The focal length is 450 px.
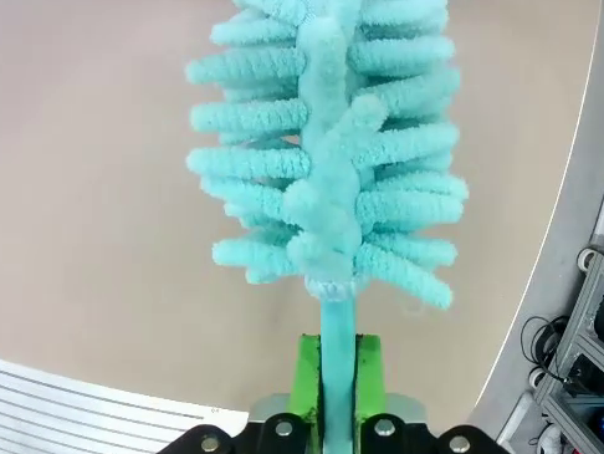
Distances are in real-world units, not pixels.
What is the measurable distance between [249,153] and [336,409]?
0.07 meters

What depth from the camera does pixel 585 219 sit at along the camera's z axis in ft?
4.37

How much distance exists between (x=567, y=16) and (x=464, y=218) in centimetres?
22.5

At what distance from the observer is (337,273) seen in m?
0.11

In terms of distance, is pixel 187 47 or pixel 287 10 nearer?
pixel 287 10

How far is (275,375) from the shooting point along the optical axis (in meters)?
0.42

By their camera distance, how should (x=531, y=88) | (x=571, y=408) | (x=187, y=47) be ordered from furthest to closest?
(x=571, y=408) > (x=531, y=88) > (x=187, y=47)

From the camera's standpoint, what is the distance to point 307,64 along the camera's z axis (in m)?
0.10

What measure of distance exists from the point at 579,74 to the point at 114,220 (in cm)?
44.9

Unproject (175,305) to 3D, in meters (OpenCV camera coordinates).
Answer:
(-0.114, 0.069, 0.389)

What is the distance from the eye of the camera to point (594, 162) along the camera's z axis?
1.28 m

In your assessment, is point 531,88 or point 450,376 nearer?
point 531,88

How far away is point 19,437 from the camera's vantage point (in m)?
0.58

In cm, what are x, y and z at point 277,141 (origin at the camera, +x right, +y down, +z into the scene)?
(-0.6, -2.1, 10.9)

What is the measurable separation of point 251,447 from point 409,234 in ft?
0.21

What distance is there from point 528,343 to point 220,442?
5.402 ft

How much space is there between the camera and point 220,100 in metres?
0.34

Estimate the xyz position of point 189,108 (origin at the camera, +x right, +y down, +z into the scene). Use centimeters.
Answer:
(-9.0, -9.5, 34.5)

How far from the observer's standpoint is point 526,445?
157.1 centimetres

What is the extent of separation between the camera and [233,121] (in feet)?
0.35

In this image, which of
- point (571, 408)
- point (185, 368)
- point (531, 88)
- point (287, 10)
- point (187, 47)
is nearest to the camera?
point (287, 10)

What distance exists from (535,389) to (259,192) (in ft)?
5.89

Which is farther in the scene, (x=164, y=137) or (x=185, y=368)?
(x=185, y=368)
